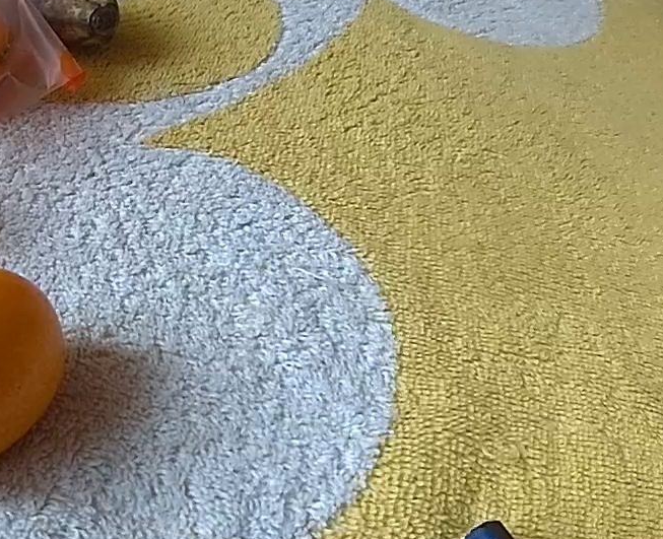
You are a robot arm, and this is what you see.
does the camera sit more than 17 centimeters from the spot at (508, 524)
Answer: no
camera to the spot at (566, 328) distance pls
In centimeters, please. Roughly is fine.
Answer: 15 centimeters
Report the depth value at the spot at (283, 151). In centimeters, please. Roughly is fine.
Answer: 18 centimeters
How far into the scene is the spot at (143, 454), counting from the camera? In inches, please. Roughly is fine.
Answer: 4 inches
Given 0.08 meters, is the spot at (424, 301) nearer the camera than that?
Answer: no
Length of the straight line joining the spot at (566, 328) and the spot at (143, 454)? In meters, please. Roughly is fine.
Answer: 0.11 meters
